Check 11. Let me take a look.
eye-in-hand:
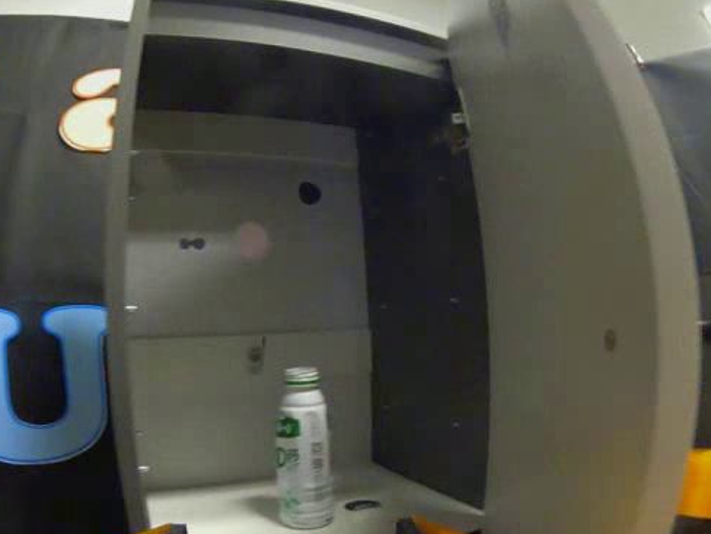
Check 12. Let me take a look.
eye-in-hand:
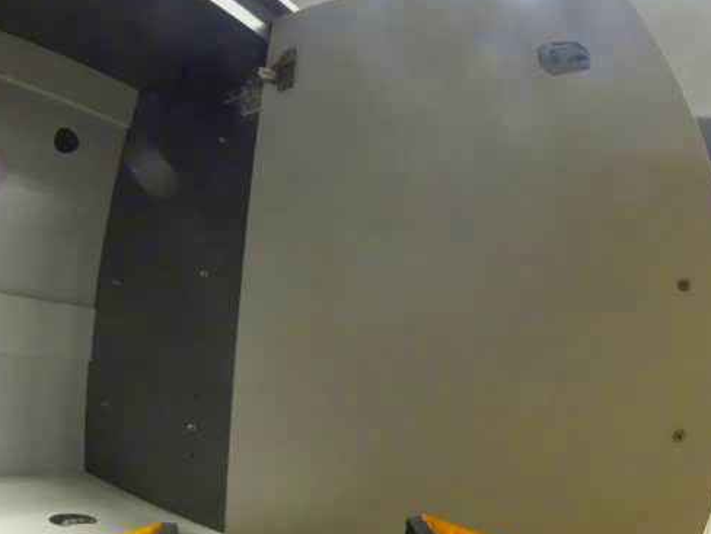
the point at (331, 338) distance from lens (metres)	0.33
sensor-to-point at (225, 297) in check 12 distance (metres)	0.40
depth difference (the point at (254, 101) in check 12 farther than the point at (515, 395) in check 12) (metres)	0.19
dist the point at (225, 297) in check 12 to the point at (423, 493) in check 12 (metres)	0.25
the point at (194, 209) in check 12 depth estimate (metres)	0.46
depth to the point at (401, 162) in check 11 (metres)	0.65
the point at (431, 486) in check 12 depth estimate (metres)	0.27
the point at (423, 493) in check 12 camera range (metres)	0.27
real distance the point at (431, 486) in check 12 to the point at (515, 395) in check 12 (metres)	0.09
